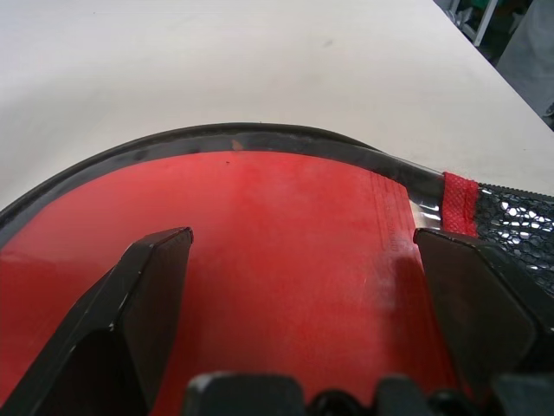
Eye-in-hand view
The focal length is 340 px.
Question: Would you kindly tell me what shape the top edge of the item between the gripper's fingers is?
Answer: Its top edge is curved, like a wide arc.

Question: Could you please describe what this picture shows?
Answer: A close-up view from a gripper shows its dark fingers over a shiny red item with a dark-edged rim and black mesh at one side, lying on a pale flat surface.

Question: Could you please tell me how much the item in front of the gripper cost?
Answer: I'm sorry, but I can't tell its price from a photo.

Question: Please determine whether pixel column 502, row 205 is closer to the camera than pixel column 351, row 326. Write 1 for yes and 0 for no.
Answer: 0

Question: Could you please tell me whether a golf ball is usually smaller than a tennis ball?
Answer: Yes, a golf ball is smaller than a tennis ball.

